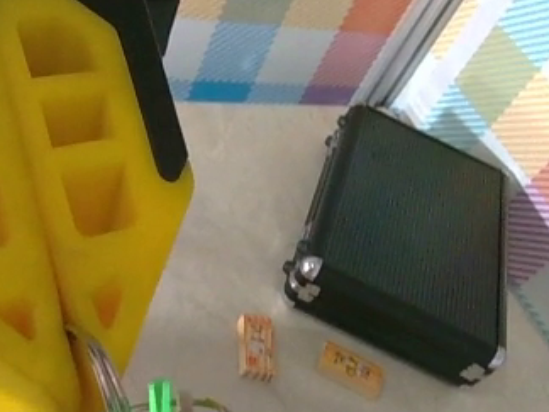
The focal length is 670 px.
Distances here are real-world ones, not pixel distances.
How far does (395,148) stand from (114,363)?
724 millimetres

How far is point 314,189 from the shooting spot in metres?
0.79

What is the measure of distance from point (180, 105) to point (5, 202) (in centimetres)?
73.2

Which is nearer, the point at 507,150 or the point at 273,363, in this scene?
the point at 273,363

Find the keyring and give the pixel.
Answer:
(99, 373)

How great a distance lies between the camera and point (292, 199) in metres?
0.76

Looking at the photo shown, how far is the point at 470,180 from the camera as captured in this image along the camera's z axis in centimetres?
80.1

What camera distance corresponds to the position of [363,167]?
0.74 m

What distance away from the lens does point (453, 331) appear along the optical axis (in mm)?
626

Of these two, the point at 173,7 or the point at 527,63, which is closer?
the point at 173,7

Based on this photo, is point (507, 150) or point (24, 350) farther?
point (507, 150)

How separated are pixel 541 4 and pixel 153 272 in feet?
2.69

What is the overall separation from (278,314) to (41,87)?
0.56 metres

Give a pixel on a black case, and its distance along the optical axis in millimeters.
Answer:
(405,250), 674 millimeters

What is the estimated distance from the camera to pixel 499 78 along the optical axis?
864 mm

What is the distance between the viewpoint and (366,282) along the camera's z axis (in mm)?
622

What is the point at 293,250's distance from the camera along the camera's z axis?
2.326 feet

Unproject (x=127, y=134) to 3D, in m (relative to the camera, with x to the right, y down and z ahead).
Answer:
(-0.021, -0.010, 0.096)

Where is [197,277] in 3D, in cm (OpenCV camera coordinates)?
(-7.4, 6.8, 63.1)
